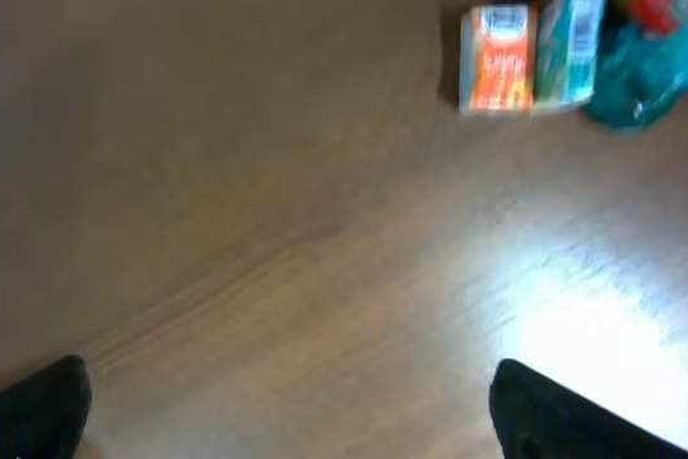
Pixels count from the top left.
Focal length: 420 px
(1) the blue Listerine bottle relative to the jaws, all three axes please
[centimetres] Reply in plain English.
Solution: Move 27.4 centimetres to the right, 6.5 centimetres up and 27.0 centimetres forward.
